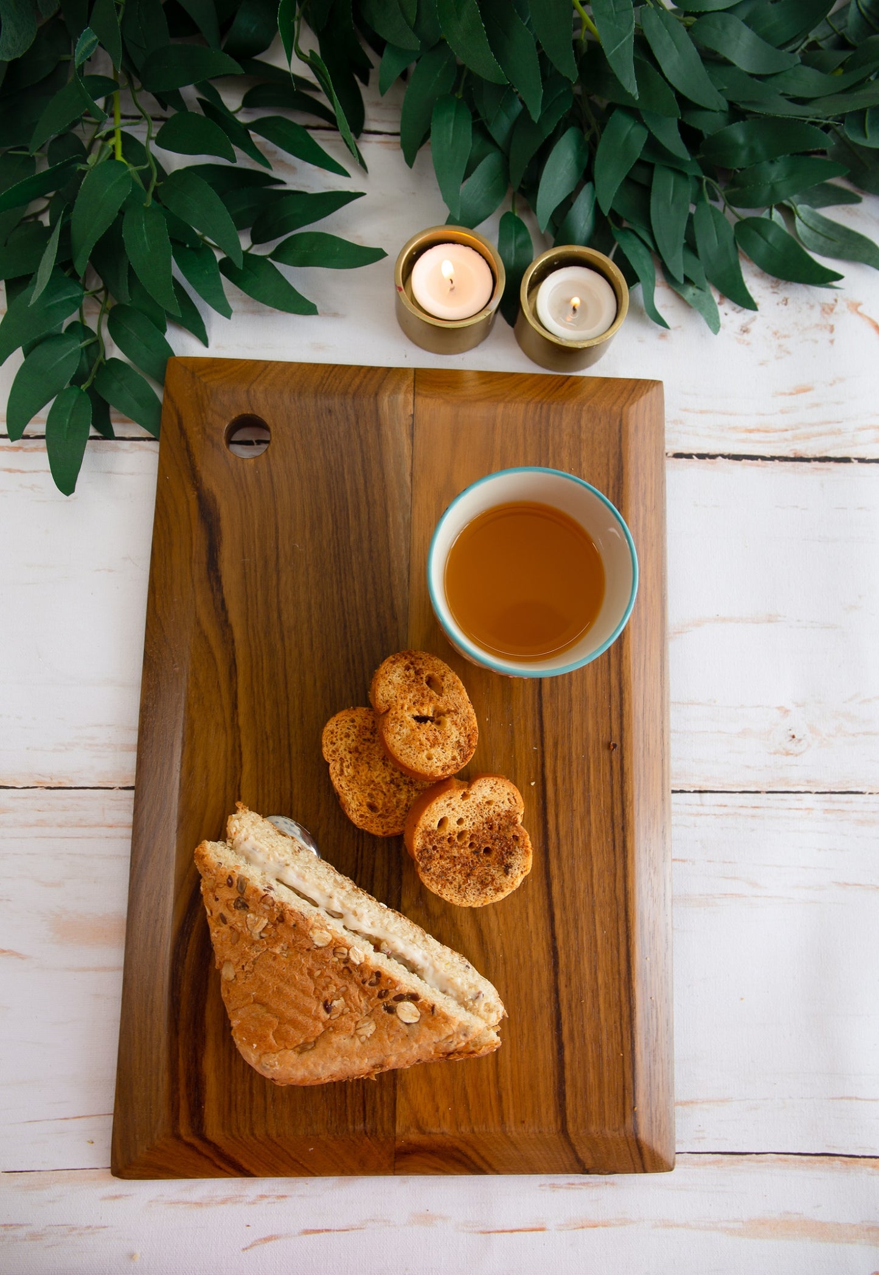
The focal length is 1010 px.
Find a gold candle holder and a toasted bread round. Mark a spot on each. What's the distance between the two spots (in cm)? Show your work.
Gold candle holder: at (430, 323), depth ~ 49.5 cm
Toasted bread round: at (469, 839), depth ~ 46.1 cm
Difference across the image ~ 24.7 cm
Depth difference = 49.5 - 46.1 = 3.4 cm
Straight-line distance = sqrt(difference across the image**2 + depth difference**2) = sqrt(24.7**2 + 3.4**2) = 24.9 cm
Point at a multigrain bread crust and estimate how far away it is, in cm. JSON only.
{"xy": [328, 970], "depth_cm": 43.6}
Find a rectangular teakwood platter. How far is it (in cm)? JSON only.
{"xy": [304, 658], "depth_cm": 48.4}
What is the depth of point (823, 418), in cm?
54.7
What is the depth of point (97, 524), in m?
0.523
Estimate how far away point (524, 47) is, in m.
0.445
